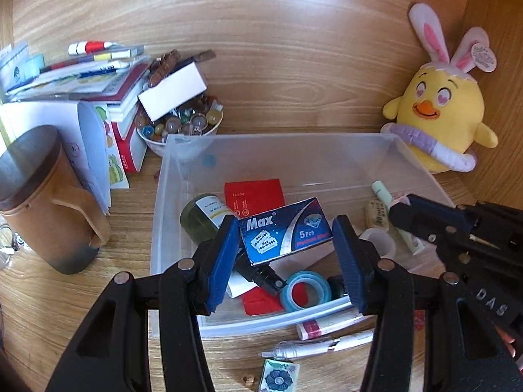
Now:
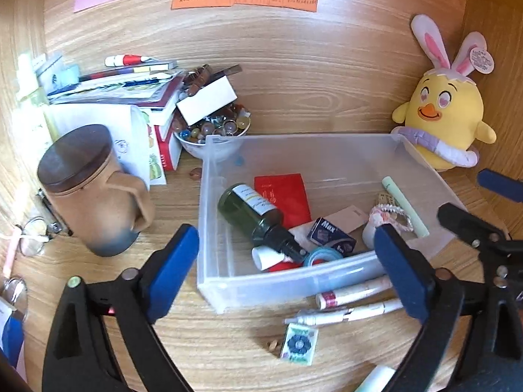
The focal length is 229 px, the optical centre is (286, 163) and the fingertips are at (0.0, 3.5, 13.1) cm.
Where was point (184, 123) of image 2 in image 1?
[147, 118]
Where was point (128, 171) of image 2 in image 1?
[82, 178]
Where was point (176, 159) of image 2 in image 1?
[139, 159]
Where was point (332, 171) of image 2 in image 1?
[316, 173]
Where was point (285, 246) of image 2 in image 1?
[258, 276]
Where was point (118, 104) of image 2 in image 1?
[68, 101]
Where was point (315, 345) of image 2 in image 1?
[297, 379]
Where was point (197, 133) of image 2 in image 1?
[161, 129]
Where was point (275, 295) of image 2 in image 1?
[248, 325]
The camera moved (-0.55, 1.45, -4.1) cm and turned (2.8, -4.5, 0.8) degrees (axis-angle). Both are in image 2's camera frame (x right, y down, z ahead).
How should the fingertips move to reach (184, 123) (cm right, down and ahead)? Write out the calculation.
Match in image 1: (147, 118)
Lens distortion: too large to triangulate
Estimated depth ≈ 27.6 cm
Right of the camera ≈ -13.5 cm
Down from the camera ≈ -5.2 cm
From the fingertips = (right, down, depth) − fingertips = (-13.5, -5.2, 27.6) − (0.0, 3.5, 13.1) = (-13.5, -8.7, 14.5) cm
Is that point where the fingertips would close? no
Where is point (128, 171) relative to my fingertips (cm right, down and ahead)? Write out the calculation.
Match in image 1: (82, 178)
Lens distortion: too large to triangulate
Estimated depth ≈ 20.5 cm
Right of the camera ≈ -17.1 cm
Down from the camera ≈ 0.8 cm
From the fingertips = (right, down, depth) − fingertips = (-17.1, 0.8, 20.5) − (0.0, 3.5, 13.1) = (-17.1, -2.7, 7.4) cm
Is that point where the fingertips would close? no
